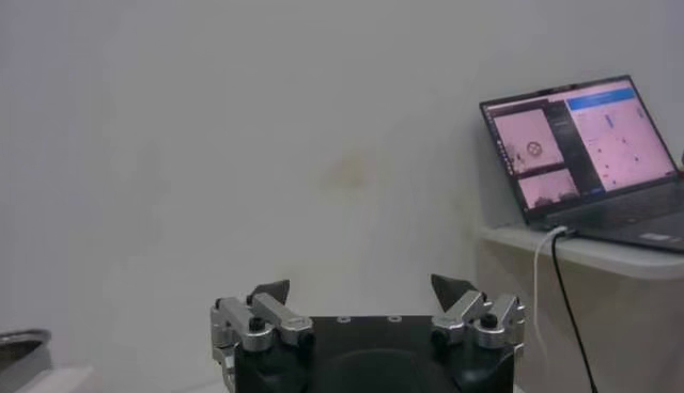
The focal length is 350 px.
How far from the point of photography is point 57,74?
0.574 metres

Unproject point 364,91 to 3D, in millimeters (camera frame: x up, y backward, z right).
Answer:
(217, -683, 39)

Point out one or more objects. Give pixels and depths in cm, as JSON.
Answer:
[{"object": "laptop", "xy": [583, 151], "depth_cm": 70.2}]

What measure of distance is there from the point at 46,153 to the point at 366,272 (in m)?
0.588

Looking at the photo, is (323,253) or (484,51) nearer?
(323,253)

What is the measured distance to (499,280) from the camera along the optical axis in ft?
2.468

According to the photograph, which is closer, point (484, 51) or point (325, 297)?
point (325, 297)

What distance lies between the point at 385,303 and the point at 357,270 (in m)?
0.090

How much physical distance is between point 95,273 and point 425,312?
0.613 m

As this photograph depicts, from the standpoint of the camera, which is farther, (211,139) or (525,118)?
(525,118)

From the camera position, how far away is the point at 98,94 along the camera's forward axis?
587 millimetres

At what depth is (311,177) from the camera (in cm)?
66.5

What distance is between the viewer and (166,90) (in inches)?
23.95

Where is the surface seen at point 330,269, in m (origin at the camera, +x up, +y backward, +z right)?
(-0.128, -0.677, -0.027)

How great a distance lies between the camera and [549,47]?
0.769 m

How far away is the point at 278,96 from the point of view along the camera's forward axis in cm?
64.8

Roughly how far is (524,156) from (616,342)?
496mm

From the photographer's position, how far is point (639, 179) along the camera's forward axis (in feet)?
2.285
